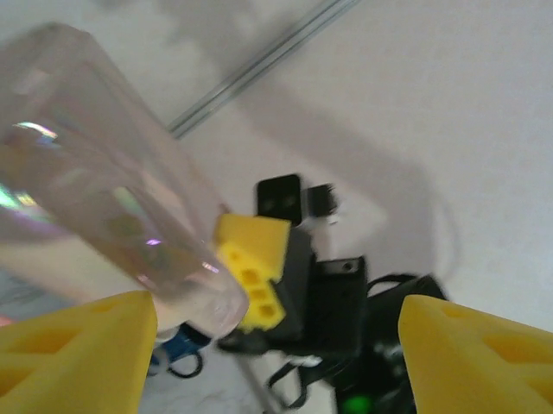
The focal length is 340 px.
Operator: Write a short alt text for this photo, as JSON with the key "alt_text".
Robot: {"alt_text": "Wrist camera view of a clear, shiny glass next to a black robot gripper with yellow fingers, with the camera's own yellow fingers at the lower edges."}
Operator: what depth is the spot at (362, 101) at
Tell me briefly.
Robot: Roughly 700 mm from the viewpoint.
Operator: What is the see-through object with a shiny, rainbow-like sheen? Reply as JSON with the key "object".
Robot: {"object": "clear drinking glass"}
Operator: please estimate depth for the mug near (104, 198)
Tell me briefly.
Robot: Estimated at 101 mm.
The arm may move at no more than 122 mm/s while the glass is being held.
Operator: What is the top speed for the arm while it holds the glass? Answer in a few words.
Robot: 122 mm/s
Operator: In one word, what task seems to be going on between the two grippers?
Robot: Handover
